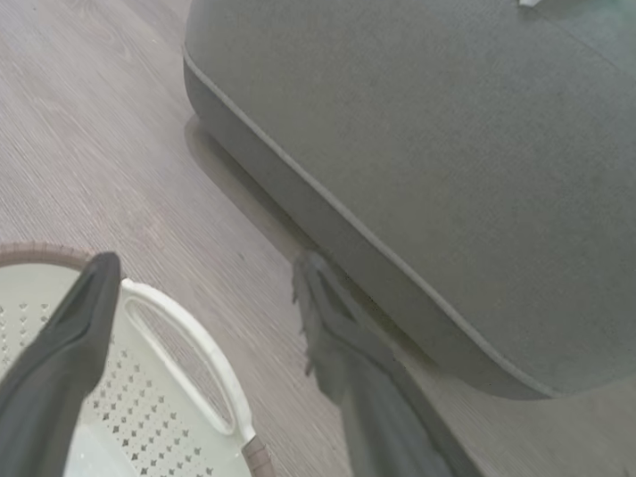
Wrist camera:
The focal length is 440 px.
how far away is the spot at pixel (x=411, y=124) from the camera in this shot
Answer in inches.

15.8

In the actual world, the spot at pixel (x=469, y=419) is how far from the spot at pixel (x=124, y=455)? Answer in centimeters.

40.0

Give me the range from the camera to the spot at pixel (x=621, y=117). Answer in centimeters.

34.1

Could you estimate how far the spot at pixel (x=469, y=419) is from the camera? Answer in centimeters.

55.9

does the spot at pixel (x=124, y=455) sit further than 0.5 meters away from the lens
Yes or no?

no

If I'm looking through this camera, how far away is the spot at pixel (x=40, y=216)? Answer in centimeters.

41.3

